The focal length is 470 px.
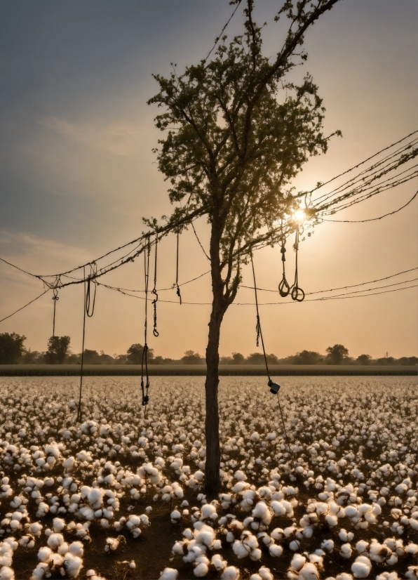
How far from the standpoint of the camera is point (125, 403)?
84.6ft

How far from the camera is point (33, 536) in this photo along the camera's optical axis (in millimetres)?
10422

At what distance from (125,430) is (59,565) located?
34.2 ft

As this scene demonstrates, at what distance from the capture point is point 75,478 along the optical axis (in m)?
14.2

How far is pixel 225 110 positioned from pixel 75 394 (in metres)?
23.4

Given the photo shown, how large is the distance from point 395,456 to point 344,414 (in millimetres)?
7865

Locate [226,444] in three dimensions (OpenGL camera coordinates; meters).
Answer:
(0.65, -5.63, -17.03)

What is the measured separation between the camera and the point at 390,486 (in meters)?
14.2

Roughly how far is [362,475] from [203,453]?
16.8 feet

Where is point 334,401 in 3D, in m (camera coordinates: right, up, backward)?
(7.80, -6.89, -28.98)

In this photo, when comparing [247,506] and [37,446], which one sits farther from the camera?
[37,446]

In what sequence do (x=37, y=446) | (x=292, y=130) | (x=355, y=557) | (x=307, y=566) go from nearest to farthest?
(x=307, y=566), (x=355, y=557), (x=292, y=130), (x=37, y=446)

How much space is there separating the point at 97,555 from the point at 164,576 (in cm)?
255

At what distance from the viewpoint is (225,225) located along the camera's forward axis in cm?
1456

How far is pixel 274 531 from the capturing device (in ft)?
32.8

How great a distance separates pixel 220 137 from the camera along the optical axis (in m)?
14.2

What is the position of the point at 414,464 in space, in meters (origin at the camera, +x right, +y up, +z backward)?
(7.04, -5.96, -15.99)

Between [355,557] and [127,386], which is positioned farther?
[127,386]

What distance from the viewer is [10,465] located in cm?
1530

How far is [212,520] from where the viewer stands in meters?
10.7

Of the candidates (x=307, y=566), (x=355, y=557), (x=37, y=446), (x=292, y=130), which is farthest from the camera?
(x=37, y=446)

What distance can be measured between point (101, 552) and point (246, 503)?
334 cm

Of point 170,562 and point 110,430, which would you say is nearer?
point 170,562
